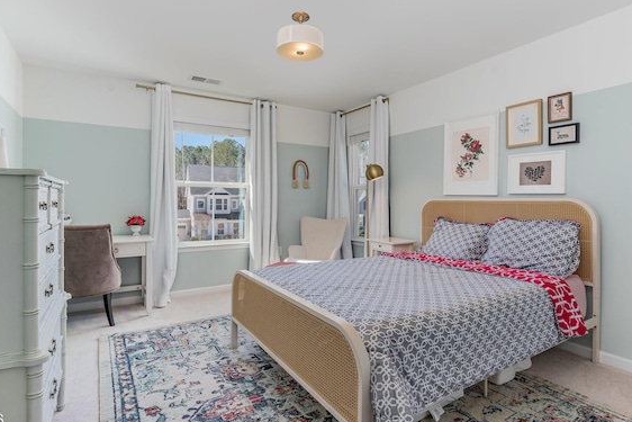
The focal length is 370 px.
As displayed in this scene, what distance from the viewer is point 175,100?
4.25m

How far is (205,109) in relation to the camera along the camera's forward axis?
4.42 meters

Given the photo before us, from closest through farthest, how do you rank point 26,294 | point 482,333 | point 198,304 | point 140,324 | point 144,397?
point 26,294 → point 482,333 → point 144,397 → point 140,324 → point 198,304

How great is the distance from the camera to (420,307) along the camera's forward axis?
1777 millimetres

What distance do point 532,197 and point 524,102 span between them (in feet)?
2.57

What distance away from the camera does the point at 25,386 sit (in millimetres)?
1339

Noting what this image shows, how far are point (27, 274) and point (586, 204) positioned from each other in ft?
10.5

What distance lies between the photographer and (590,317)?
2598 millimetres

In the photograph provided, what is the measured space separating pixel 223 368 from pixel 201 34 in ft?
8.13

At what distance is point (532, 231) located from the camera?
2671 millimetres

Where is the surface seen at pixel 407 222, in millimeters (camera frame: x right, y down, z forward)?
(1053, 125, 4180)

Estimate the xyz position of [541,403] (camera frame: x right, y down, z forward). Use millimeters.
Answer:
(1257, 1068, 2041)

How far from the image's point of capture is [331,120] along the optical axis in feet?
17.2

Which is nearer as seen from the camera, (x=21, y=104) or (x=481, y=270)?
(x=481, y=270)

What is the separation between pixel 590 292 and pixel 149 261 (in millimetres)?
3817

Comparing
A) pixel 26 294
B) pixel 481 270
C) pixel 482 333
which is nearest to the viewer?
pixel 26 294

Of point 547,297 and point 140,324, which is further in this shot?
point 140,324

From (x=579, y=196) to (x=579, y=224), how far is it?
237 millimetres

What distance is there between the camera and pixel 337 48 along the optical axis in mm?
3079

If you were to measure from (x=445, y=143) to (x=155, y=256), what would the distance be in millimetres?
3315

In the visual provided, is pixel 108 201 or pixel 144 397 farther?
pixel 108 201

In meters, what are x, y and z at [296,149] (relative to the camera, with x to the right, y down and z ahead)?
(-0.27, -0.86, 5.04)

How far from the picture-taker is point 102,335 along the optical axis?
3147 millimetres
